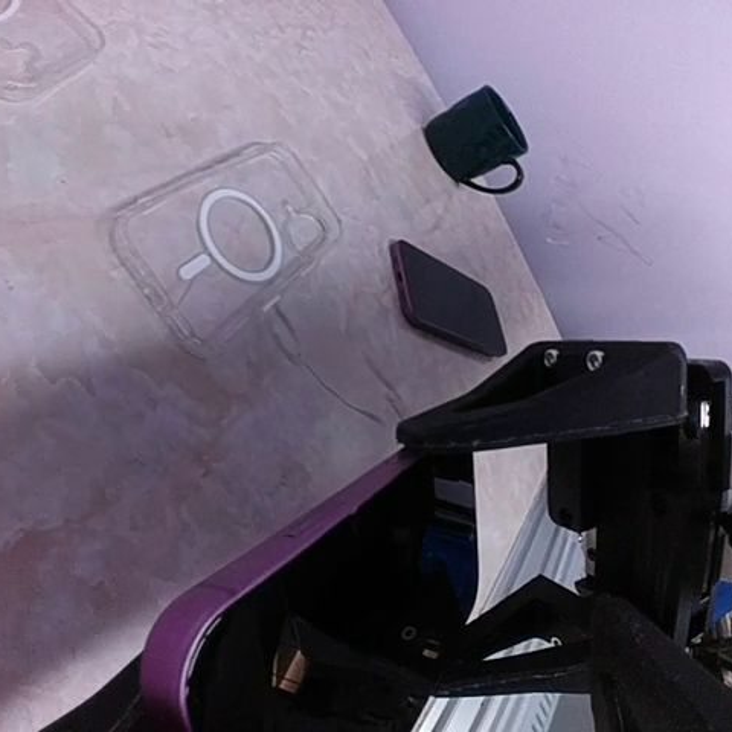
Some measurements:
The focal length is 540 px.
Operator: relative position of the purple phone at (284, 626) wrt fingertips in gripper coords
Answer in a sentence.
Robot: The three-part move needed to put the fingertips on the purple phone at (284, 626) is 2.1 cm left, 1.1 cm up and 0.7 cm back.
